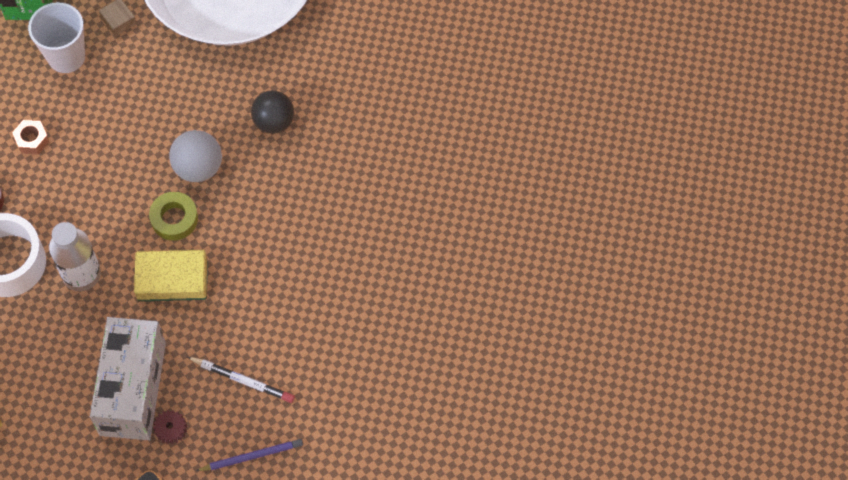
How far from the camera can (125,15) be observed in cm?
240.7

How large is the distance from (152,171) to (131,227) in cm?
8.3

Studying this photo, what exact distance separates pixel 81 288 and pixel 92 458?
0.724ft

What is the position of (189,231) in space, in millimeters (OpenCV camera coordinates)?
(-298, -11, 2291)

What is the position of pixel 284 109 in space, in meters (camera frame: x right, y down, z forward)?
(-0.179, -0.168, 2.317)

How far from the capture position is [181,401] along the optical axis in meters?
2.207

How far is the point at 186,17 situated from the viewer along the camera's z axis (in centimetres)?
242.5

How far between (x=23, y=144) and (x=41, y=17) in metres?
0.170

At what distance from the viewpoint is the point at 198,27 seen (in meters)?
2.419

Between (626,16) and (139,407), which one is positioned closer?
(139,407)

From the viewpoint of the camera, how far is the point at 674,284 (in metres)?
2.274

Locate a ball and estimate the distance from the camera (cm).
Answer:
[195, 156], 227.4 cm

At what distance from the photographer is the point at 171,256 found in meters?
2.254

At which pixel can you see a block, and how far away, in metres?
[117,17], 2.406 metres

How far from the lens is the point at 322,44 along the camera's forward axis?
241.4 cm

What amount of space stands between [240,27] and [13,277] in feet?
1.528

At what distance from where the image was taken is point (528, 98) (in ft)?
7.814

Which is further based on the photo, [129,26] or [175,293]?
[129,26]
